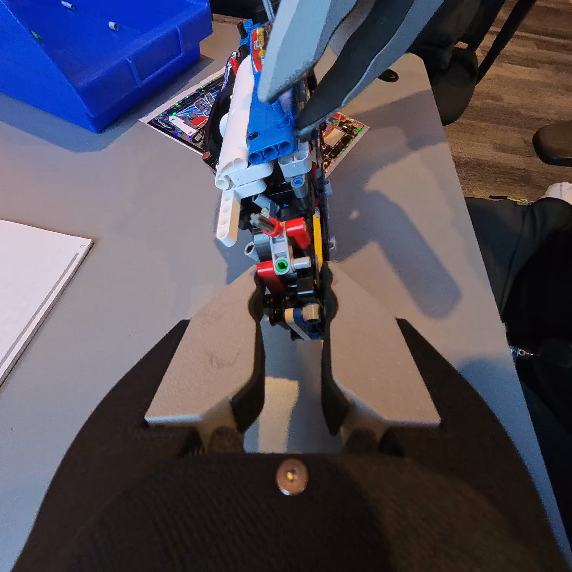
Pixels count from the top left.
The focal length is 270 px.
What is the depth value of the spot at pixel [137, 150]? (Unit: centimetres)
Its depth is about 27.4 cm.
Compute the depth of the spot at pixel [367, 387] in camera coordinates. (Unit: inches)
Roughly 2.7 in.
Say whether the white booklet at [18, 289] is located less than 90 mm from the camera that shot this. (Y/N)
N
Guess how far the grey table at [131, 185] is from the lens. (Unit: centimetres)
About 25.3 cm.
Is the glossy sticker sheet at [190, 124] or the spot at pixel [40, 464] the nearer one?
The spot at pixel [40, 464], it seems.
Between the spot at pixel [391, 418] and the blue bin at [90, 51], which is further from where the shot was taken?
The blue bin at [90, 51] is the farther one.
